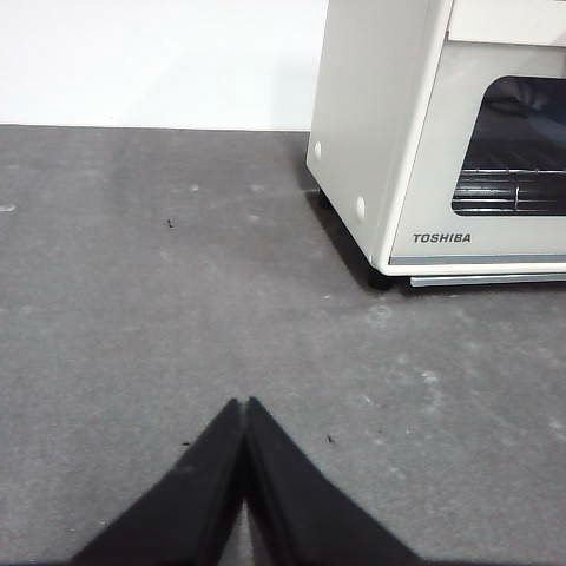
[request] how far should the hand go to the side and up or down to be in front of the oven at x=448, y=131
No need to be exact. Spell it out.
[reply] Right one hundred twenty millimetres, then up forty-four millimetres.
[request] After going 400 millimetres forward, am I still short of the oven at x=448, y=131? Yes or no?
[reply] No.
